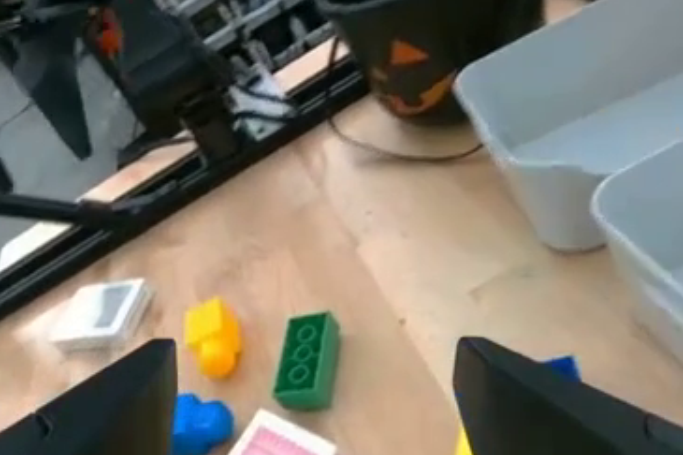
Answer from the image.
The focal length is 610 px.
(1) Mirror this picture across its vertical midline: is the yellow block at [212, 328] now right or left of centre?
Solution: Right
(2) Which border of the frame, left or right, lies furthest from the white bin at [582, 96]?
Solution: Left
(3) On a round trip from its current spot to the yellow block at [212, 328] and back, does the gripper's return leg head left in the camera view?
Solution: No
